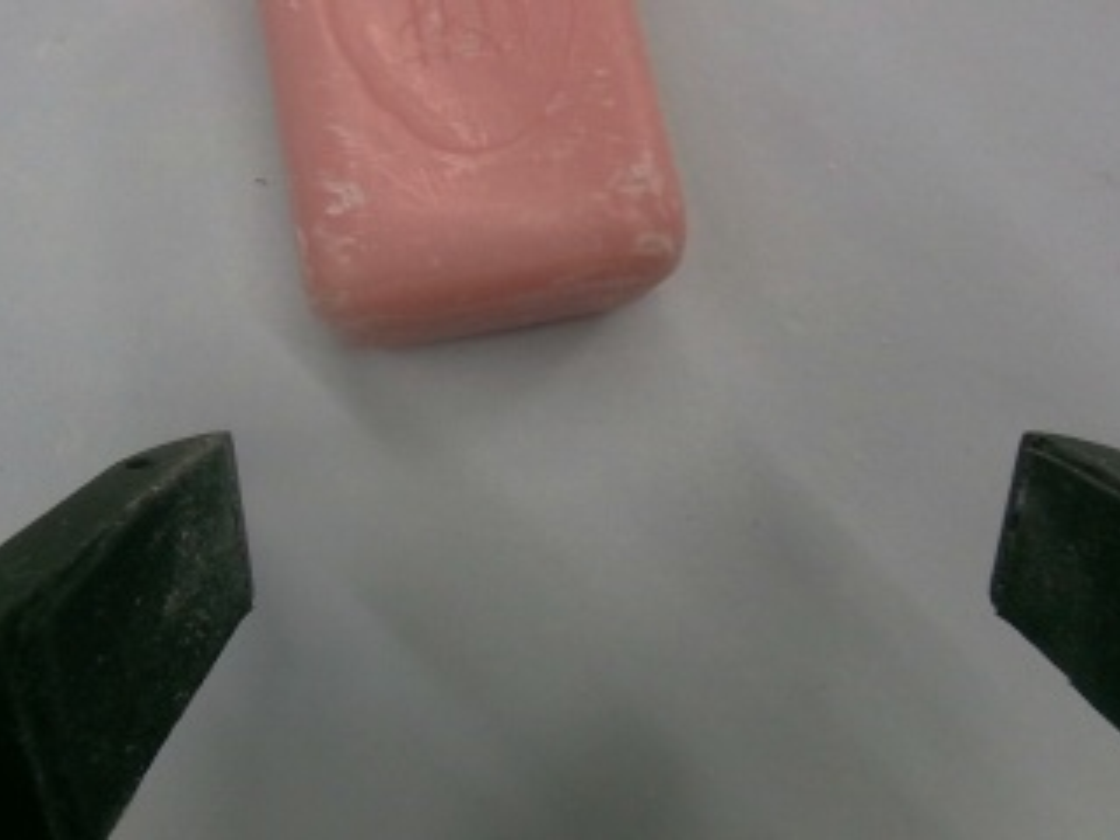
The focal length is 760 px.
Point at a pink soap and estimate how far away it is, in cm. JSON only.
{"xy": [474, 148], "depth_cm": 9.6}
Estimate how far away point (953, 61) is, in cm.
13.6
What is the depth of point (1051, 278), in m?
0.131
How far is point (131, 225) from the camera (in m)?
0.118
